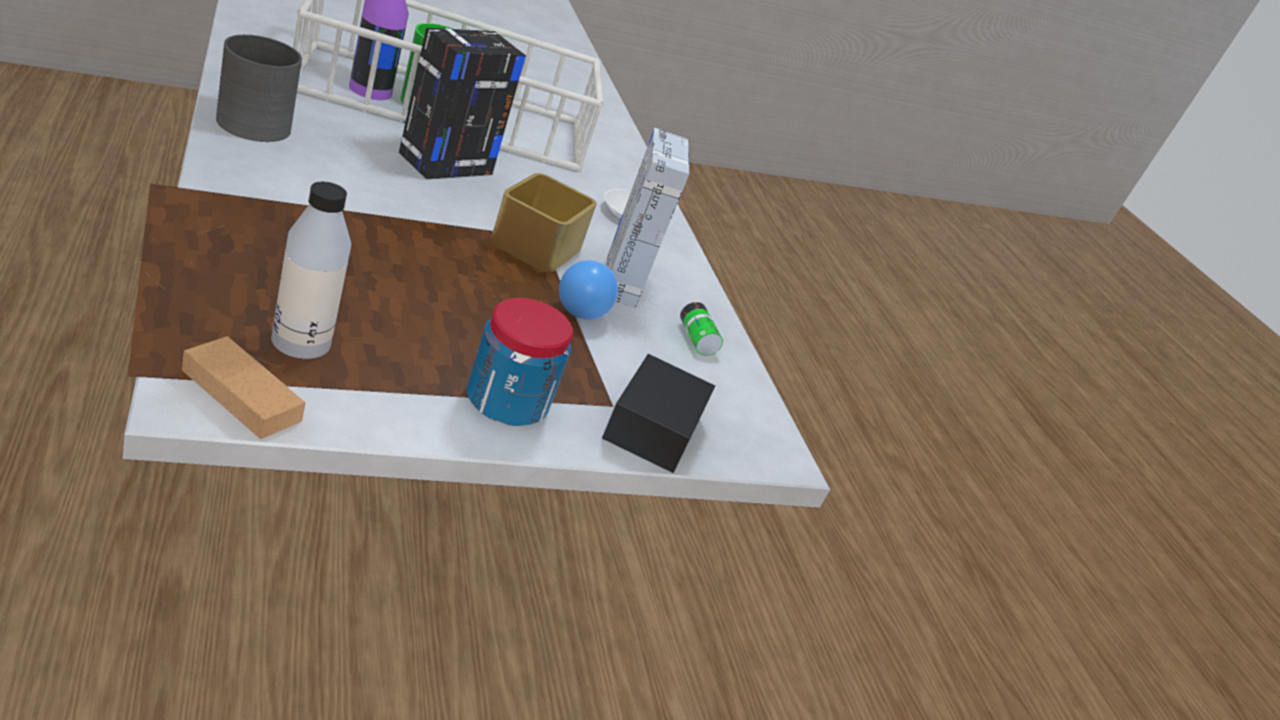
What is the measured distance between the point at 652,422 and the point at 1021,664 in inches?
69.86

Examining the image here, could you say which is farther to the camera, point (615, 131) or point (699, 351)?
point (615, 131)

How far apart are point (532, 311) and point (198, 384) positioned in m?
0.289

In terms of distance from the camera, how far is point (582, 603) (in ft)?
6.708

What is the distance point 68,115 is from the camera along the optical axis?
9.390ft

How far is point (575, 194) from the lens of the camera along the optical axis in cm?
122.6

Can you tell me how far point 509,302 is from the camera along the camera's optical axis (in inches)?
36.27

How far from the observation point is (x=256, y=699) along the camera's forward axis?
1.648 meters

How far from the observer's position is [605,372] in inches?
41.61

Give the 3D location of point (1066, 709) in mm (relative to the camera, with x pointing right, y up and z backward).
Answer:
(959, -786, -2270)

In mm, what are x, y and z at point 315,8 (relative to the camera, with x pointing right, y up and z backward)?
(-445, 482, -1384)

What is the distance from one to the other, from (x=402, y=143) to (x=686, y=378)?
53.2cm

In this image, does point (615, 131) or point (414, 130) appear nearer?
point (414, 130)

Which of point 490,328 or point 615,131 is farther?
point 615,131

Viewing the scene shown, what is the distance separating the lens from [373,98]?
1.398m

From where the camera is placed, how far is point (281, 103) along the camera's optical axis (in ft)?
3.898

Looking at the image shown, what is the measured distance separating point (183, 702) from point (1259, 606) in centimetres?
280.5
